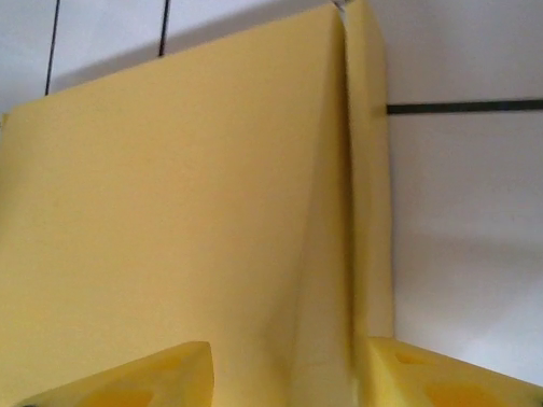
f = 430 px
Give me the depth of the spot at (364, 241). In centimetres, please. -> roughly 12.0cm
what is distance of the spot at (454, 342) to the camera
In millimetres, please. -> roughly 133mm
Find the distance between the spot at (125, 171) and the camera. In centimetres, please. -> roughly 15.8cm
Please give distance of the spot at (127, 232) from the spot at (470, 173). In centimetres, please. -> roughly 11.6cm
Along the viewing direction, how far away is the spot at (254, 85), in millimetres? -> roughly 134mm
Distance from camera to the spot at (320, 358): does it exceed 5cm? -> yes
